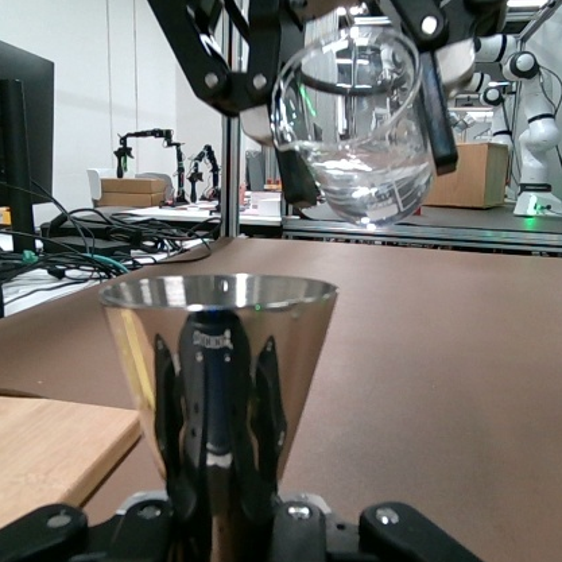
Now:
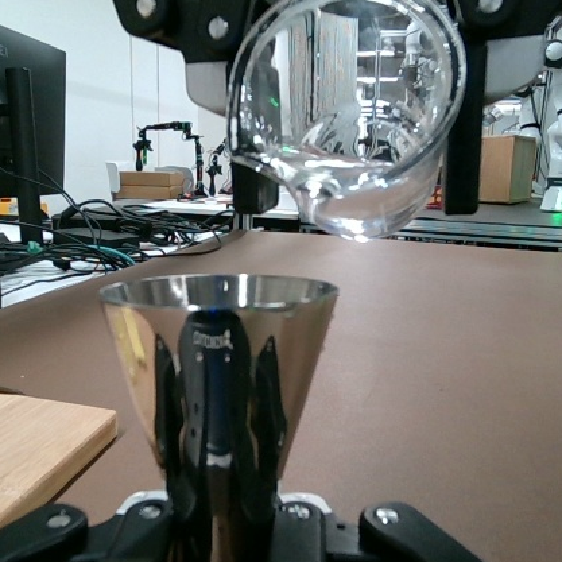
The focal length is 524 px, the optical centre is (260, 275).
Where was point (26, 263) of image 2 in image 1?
[21, 272]
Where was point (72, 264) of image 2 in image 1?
[66, 273]
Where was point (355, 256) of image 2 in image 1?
[341, 262]
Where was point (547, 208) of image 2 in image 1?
[520, 213]
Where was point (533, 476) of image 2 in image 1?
[523, 461]
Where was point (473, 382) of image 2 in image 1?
[464, 378]
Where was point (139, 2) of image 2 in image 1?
moved
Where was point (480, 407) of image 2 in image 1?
[472, 401]
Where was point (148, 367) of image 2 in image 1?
on the gripper
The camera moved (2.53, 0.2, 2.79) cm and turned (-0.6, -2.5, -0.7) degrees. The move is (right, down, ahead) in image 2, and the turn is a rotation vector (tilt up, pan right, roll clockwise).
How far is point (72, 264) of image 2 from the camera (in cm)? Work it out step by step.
In image 1: (66, 273)
Lens distortion: small
Corrected for the turn = (66, 273) rotated by (0.6, 2.5, 0.7) degrees = (92, 265)
Parallax in x = 92 − 72 = 20 px
Pixels from centre = 92 − 260 = -168 px
Depth = (focal length × move right − pixels from centre × move ahead) / parallax = (524 × 2.53 − (-168) × 2.79) / 20 = (1325.72 − (-468.72)) / 20 = 1794.44 / 20 = 89.7 cm
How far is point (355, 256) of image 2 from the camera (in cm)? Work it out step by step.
In image 1: (341, 262)
Lens distortion: small
Corrected for the turn = (341, 262) rotated by (0.6, 2.5, 0.7) degrees = (365, 258)
Parallax in x = 365 − 355 = 10 px
Pixels from centre = 365 − 260 = 105 px
Depth = (focal length × move right − pixels from centre × move ahead) / parallax = (524 × 2.53 − 105 × 2.79) / 10 = (1325.72 − 292.95) / 10 = 1032.77 / 10 = 103.3 cm
